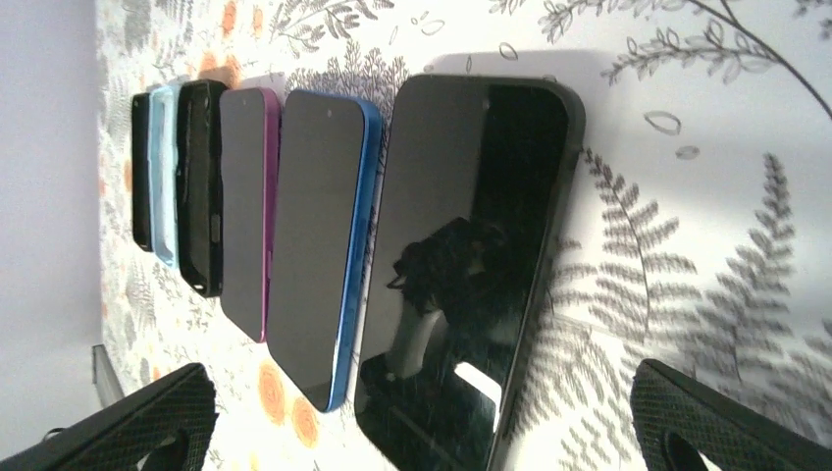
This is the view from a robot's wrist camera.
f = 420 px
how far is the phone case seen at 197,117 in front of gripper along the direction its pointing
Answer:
22.9 cm
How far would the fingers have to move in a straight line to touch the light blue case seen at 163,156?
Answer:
35.3 cm
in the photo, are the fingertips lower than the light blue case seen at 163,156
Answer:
yes
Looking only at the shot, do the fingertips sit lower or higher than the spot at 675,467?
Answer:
higher
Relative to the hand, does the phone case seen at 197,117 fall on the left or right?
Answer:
left
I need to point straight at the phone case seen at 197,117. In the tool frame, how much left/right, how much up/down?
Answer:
left by 16.4 cm; up by 2.3 cm
